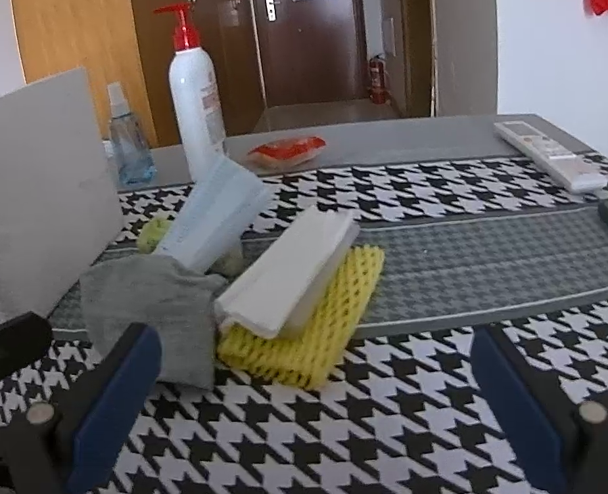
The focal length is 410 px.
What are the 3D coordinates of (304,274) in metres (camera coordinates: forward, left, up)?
(0.224, 0.000, -0.016)

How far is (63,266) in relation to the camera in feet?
0.91

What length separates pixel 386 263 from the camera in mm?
272

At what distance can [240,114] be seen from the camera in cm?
282.8

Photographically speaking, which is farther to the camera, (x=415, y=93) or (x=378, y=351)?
(x=415, y=93)

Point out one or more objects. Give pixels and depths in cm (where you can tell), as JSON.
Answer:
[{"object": "yellow foam net sleeve", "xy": [314, 332]}, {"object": "houndstooth tablecloth", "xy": [380, 425], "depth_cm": 17.0}]

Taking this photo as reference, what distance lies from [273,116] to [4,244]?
3.48m

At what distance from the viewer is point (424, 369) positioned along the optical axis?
192mm

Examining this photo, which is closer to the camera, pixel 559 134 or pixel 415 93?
pixel 559 134

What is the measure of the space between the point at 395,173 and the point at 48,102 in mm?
326

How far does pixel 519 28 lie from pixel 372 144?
1.04m

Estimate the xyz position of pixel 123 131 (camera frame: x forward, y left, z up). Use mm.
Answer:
(428, 214, 133)

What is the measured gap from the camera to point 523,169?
0.37m

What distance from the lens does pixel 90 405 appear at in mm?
74

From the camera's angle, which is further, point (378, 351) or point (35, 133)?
point (35, 133)

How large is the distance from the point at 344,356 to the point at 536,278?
13.8 cm

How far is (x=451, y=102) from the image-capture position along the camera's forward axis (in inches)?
67.76

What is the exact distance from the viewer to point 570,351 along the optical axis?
0.18 metres
